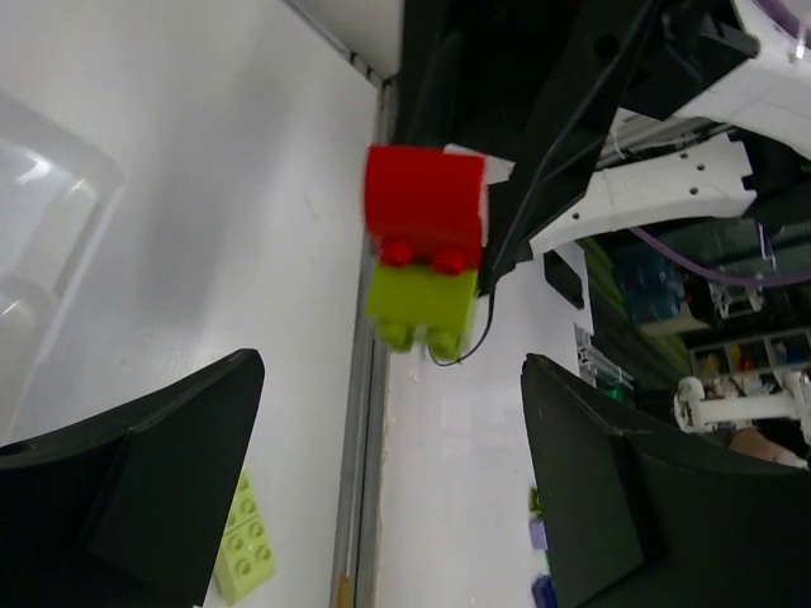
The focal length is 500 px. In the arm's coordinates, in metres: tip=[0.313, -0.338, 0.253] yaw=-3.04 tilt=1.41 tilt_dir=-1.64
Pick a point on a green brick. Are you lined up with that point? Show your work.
Green brick: at (415, 303)
Going straight down, the gripper lands at: (104, 451)
Gap right in the picture ≈ -0.001 m
Gap up in the picture ≈ 0.015 m
Picture right, in the arm's axes = (cos(yaw), sin(yaw)) = (cos(-3.04), sin(-3.04)) = (-0.995, -0.101)
Picture up, in the arm's axes = (-sin(yaw), cos(yaw)) = (0.101, -0.995)
Move = gap right × picture right + gap up × picture up = -0.001 × (-0.995, -0.101) + 0.015 × (0.101, -0.995) = (0.003, -0.015) m
New position = tip + move = (0.313, -0.338) + (0.003, -0.015) = (0.316, -0.353) m
Length of the move = √(0.003² + (-0.015)²) = 0.015 m
Lined up (within 0.02 m)? 0.015 < 0.02, so yes
